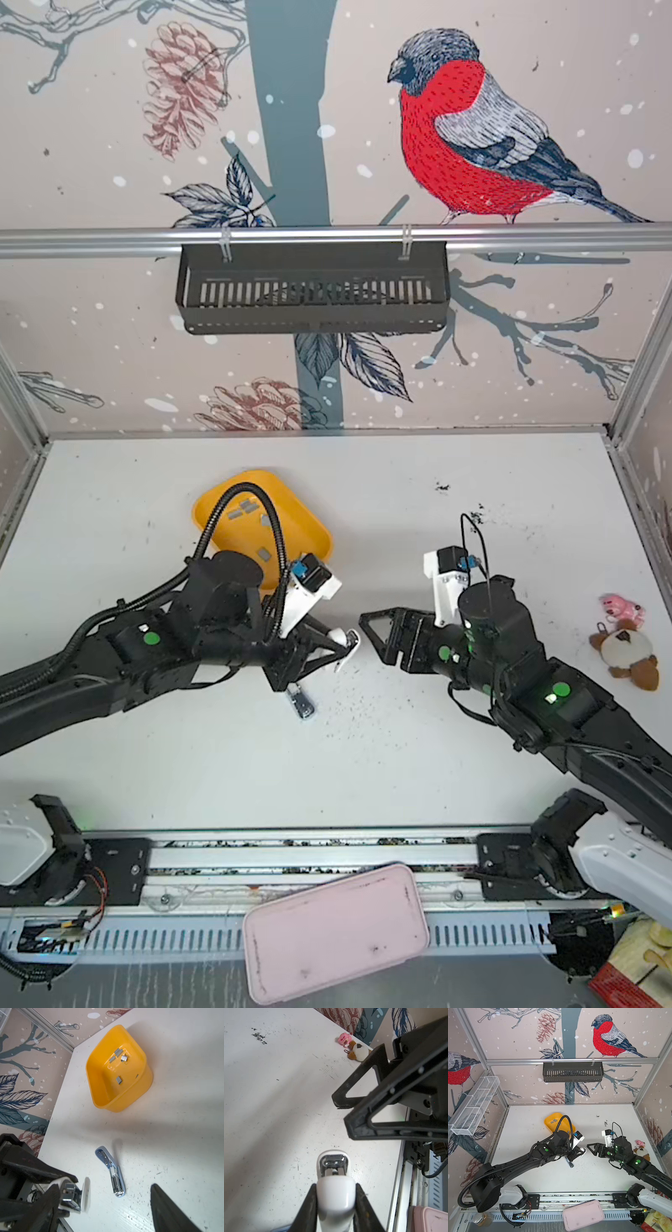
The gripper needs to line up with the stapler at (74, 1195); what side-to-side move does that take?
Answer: 28 mm to the left
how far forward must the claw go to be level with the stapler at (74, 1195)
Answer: 16 mm
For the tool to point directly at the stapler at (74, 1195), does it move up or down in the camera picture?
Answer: down
